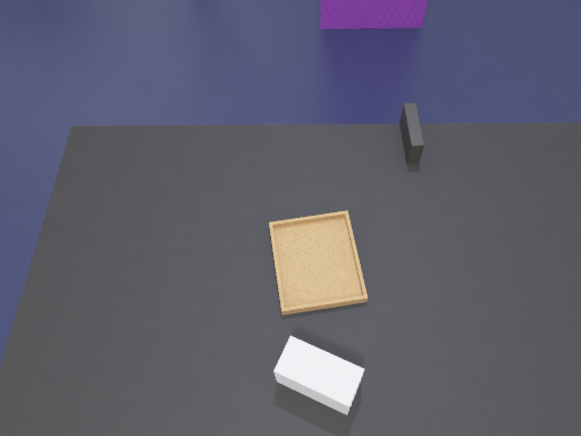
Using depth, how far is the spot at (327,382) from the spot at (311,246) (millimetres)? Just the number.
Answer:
173
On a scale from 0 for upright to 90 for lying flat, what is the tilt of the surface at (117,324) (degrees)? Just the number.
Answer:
90
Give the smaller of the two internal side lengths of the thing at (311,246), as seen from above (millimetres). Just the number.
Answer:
88
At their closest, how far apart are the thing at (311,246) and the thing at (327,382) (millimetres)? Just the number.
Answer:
39
